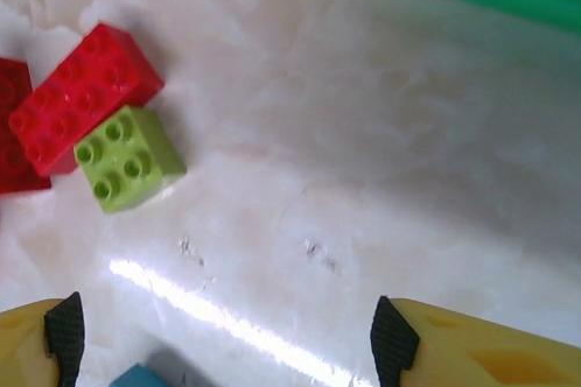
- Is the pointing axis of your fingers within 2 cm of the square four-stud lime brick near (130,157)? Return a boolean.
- false
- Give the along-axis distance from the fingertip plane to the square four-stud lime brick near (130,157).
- roughly 8.4 cm
